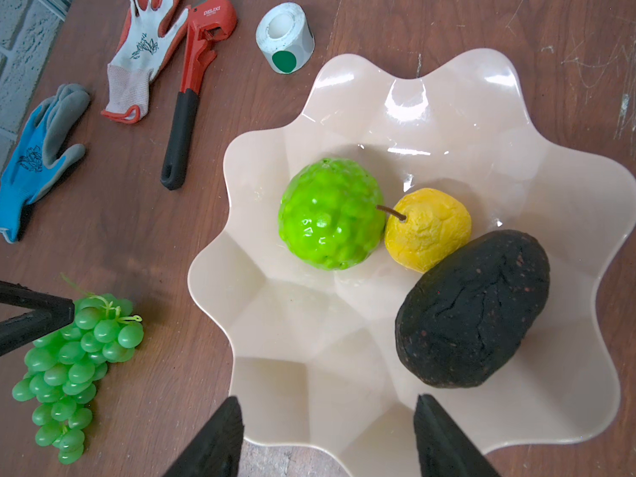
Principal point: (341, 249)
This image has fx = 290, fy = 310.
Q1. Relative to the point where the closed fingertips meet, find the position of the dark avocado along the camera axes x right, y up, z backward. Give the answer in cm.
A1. 7.0, 2.5, -4.3

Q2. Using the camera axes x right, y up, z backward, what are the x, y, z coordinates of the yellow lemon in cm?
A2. 6.1, 1.0, -16.6

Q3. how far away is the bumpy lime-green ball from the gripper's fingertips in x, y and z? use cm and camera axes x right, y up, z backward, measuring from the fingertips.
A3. 0.3, 6.6, -7.5

